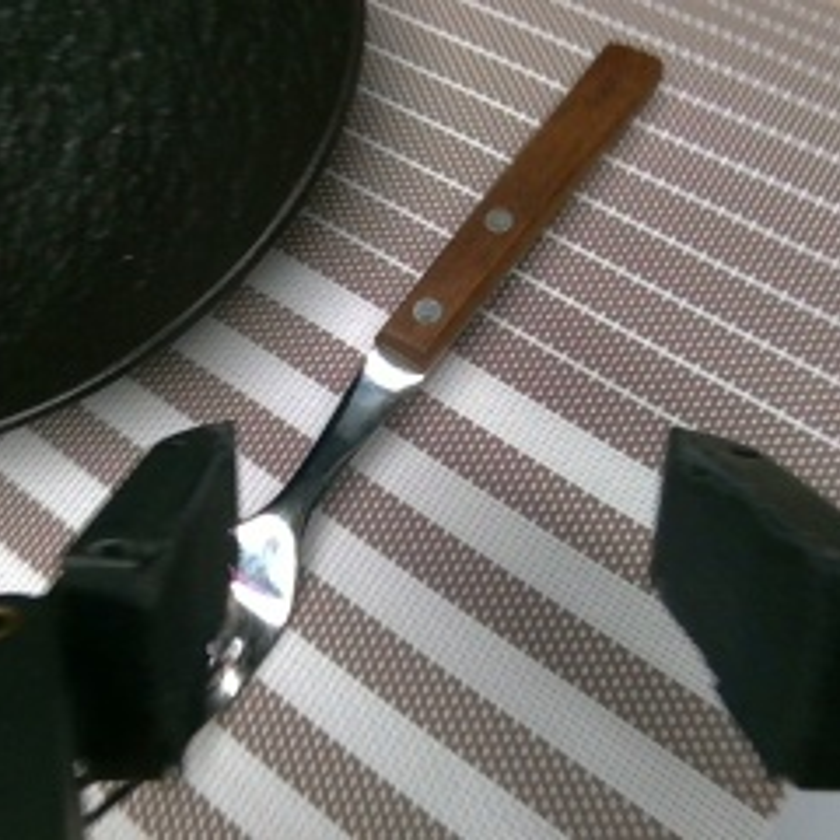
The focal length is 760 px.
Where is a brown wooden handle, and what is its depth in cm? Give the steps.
Location: (516, 211)
Endpoints: (493, 185), (545, 226)
Size in pixels = √((545 - 493)² + (226 - 185)²) = 66 px
Physical size ≈ 1.5 cm
Depth = focal length · physical size / size in pixels = 760 · 1.5 / 66 = 17.3 cm
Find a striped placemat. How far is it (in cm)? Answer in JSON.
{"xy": [775, 292], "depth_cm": 16.6}
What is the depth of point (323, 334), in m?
0.174
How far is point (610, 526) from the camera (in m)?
0.153
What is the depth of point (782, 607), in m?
0.074
